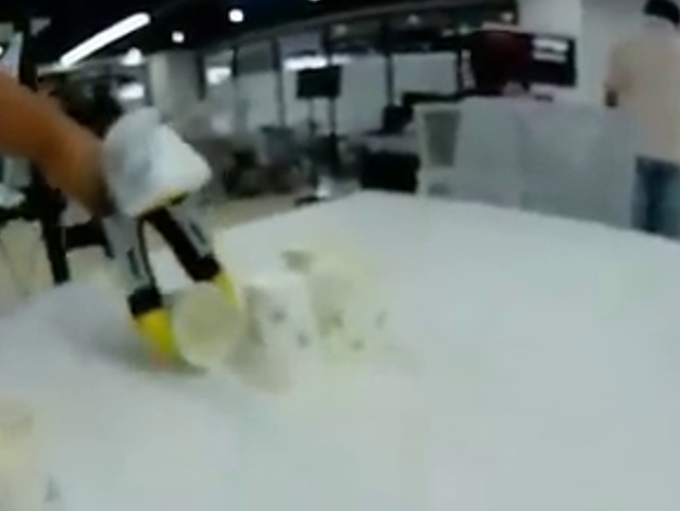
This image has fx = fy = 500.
**Let me know the depth of the spot at (417, 434).
(A) 58.5 cm
(B) 32.5 cm**
B

**The spot at (132, 483): less than 40 cm from camera?
(A) No
(B) Yes**
B

**distance camera the spot at (483, 67)
(A) 59.6 cm
(B) 275.3 cm
(C) 128.0 cm
(D) 27.7 cm**
B

**Please determine how far apart the spot at (48, 121) and the spot at (568, 498) are.
(A) 76.6 cm
(B) 47.3 cm**
B

**Measure how far the spot at (236, 10) and the spot at (417, 434) are from each other.
(A) 602.1 cm
(B) 119.5 cm
(C) 204.8 cm
(D) 351.2 cm**
A

**Find the distance between the spot at (236, 10) and the camera.
(A) 318.3 cm
(B) 536.5 cm
(C) 188.8 cm**
B

